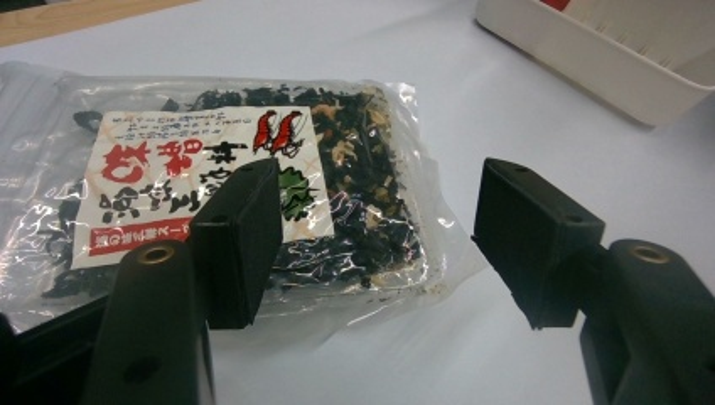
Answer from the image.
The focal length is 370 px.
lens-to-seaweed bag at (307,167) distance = 8.0 inches
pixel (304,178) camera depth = 7.8 inches
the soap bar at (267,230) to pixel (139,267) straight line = Not in this picture
